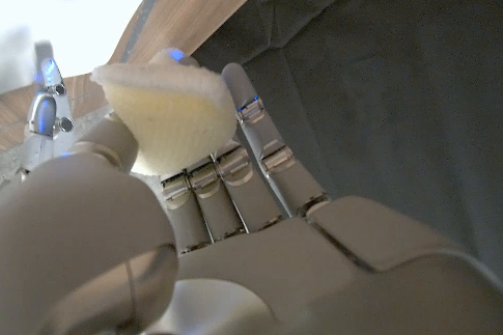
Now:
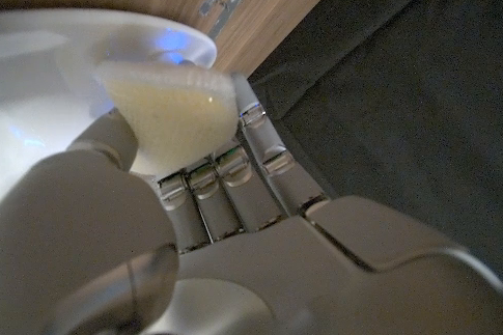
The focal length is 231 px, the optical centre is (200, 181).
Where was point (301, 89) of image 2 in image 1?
[306, 16]
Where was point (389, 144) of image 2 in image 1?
[370, 96]
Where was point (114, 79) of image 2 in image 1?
moved
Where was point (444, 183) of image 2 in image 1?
[405, 145]
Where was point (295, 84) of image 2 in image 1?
[301, 8]
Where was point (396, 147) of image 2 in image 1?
[376, 101]
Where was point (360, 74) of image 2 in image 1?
[364, 10]
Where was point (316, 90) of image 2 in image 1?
[320, 20]
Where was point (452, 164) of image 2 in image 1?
[418, 128]
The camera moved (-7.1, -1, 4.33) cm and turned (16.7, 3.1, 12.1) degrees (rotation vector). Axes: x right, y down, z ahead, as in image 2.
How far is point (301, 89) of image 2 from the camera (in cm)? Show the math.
Same point in image 1: (306, 16)
Lens distortion: small, but non-square pixels can throw off triangulation
Depth by eye ≈ 42.1 cm
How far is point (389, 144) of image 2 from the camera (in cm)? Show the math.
Same point in image 1: (370, 96)
Lens distortion: small, but non-square pixels can throw off triangulation
Depth by eye ≈ 37.5 cm
